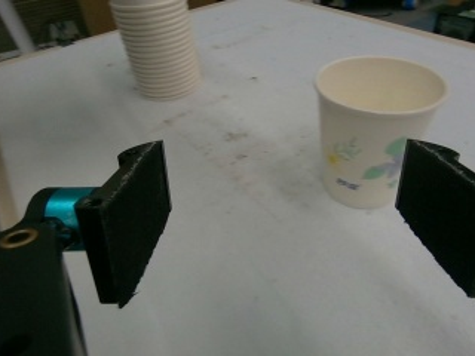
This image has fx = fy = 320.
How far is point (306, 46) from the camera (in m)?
0.440
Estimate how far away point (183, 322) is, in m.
0.170
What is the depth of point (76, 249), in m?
0.079
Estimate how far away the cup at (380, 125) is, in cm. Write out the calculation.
Real span ≈ 9.7 cm
Opposite edges: (380, 57), (380, 205)
Span in pixels = 205 - 57 = 148 px
Distance = focal length · real span / span in pixels = 320 · 9.7 / 148 = 21.0 cm
